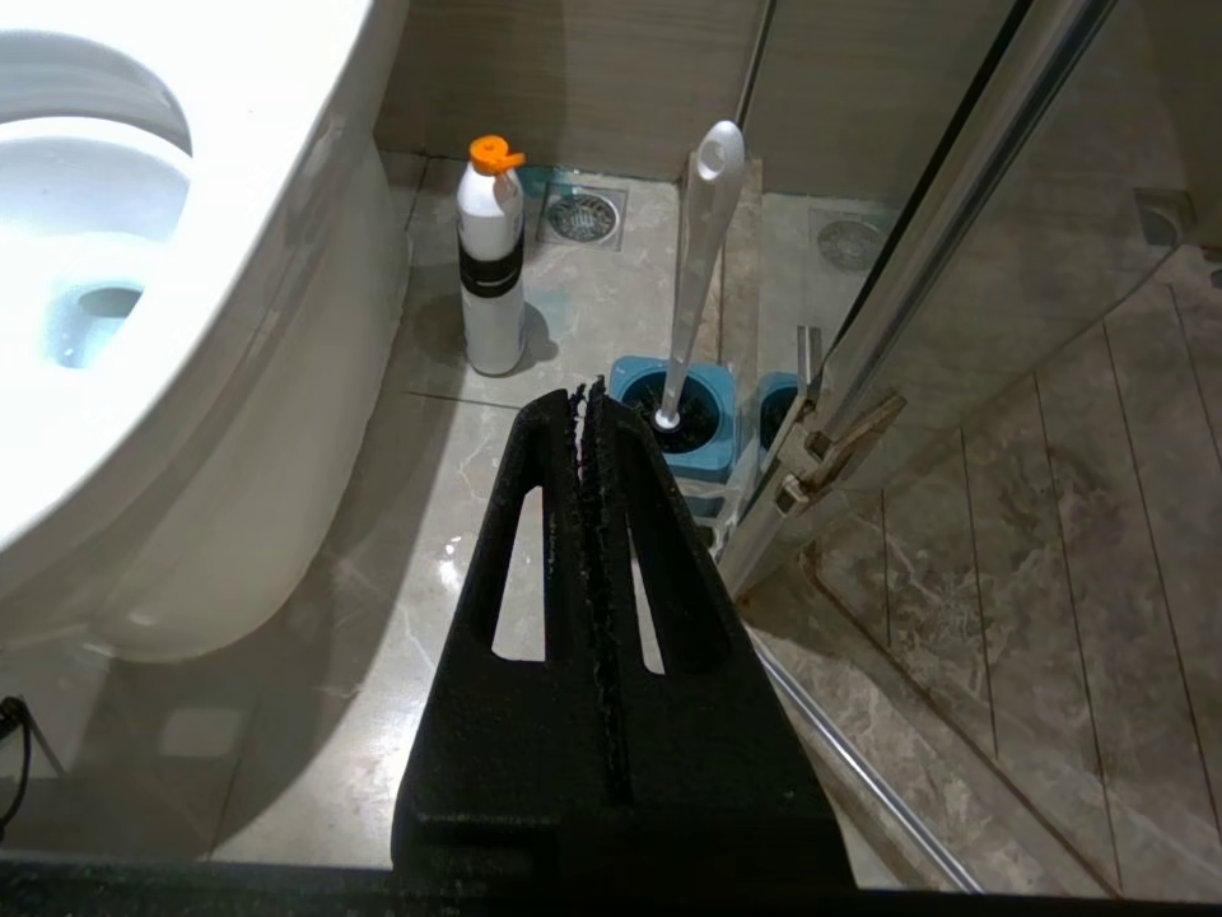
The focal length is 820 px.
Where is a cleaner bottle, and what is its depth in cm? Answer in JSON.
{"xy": [493, 254], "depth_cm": 72.1}
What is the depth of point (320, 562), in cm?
78.2
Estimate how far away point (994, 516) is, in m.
0.78
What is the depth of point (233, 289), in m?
0.42
